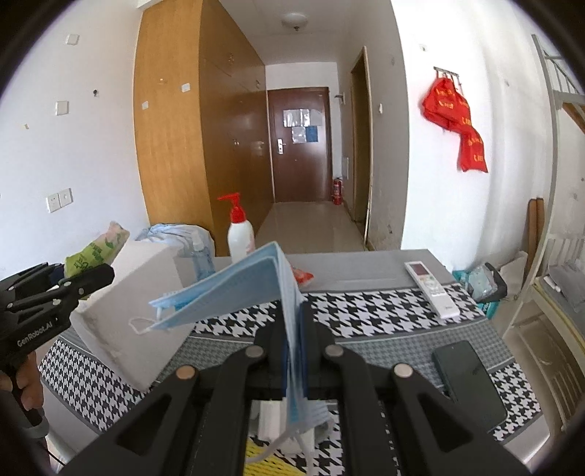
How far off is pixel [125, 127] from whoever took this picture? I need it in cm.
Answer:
about 107 cm
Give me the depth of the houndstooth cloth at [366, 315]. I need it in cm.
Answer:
about 36 cm
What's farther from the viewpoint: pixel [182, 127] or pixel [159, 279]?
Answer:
pixel [182, 127]
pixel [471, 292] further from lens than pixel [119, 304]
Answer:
yes
